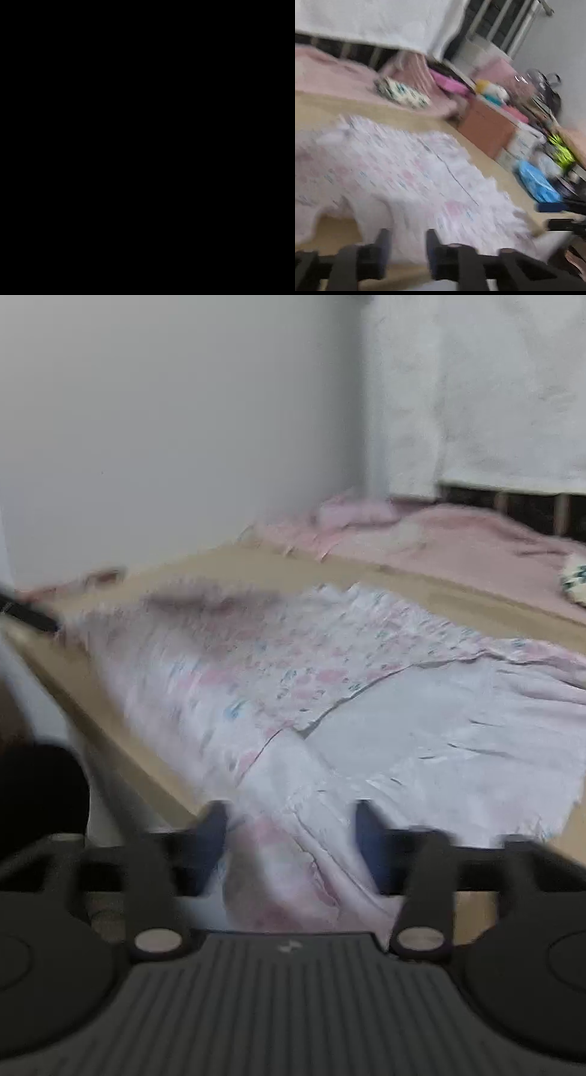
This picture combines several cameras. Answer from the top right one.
Give me a length estimate for the small flower-print pillow at pixel column 402, row 93. A rough figure will do.
18 cm
